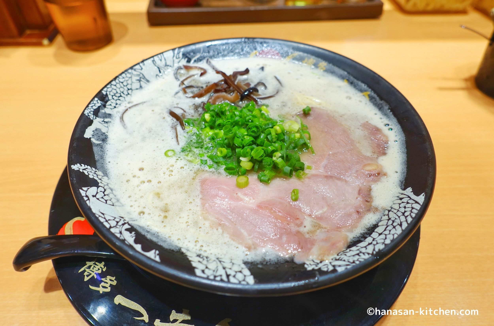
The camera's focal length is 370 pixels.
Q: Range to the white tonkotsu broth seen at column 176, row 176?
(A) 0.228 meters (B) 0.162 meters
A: A
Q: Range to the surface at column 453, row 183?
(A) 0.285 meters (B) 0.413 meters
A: A
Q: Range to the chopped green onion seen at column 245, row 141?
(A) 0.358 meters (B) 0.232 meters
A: B
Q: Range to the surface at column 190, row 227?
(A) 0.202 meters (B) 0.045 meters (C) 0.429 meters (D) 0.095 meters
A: A
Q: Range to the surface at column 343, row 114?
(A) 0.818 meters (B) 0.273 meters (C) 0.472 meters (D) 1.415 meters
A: B
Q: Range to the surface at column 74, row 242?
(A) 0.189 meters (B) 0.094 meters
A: A
